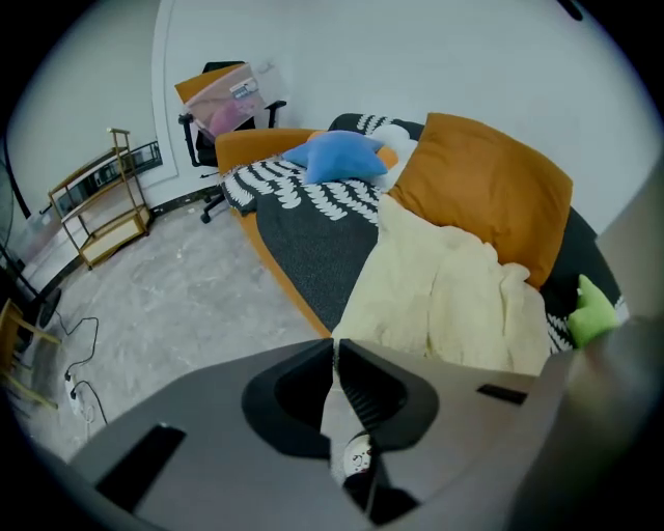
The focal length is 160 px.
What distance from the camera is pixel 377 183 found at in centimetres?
47.7

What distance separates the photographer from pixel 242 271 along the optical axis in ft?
2.159

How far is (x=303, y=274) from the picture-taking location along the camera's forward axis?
0.234 metres

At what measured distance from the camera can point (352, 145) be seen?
0.412 m

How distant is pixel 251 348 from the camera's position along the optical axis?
44.8 cm

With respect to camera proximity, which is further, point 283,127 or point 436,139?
point 283,127

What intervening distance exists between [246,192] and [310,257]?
0.319m

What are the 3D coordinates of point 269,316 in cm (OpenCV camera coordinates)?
(-23.7, 19.4, 53.7)

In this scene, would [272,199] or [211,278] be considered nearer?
[272,199]

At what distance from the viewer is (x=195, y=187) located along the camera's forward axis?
1.009 m

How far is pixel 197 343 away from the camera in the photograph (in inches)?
16.31

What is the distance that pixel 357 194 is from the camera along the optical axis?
0.397 m

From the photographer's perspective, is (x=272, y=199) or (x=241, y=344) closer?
(x=272, y=199)

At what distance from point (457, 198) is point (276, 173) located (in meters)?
0.570

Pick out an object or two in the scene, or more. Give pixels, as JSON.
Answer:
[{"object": "wooden shelf", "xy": [105, 197]}, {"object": "shorts", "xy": [445, 295]}]

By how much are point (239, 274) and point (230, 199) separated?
1.135ft

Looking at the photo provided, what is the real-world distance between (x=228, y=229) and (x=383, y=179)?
35.61 inches

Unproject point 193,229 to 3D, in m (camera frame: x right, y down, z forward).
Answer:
(-0.929, -0.230, 0.822)
